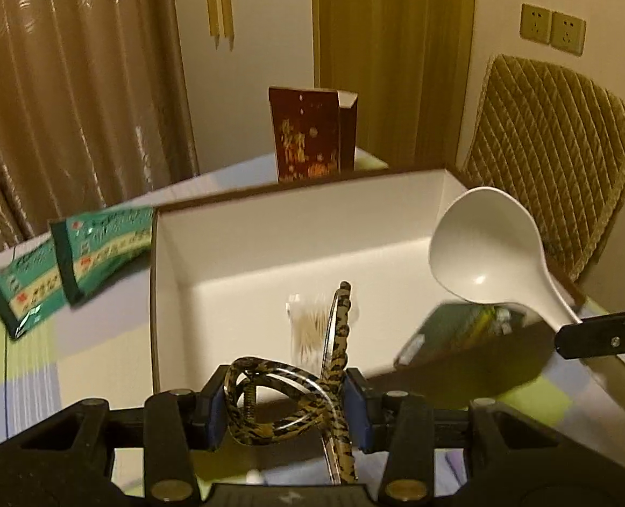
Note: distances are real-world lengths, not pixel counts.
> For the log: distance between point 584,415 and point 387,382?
25.2 centimeters.
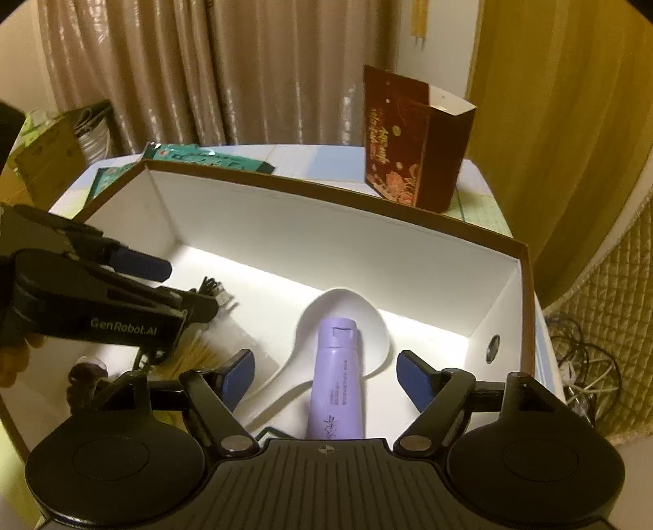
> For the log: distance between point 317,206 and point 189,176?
12.4 centimeters.
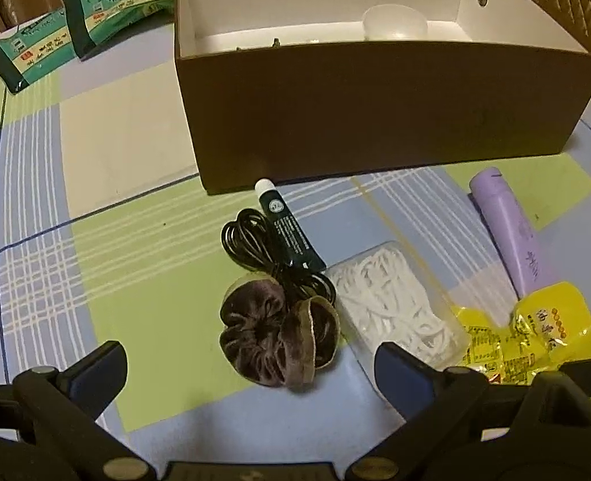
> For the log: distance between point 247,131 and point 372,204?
10.8 centimeters.
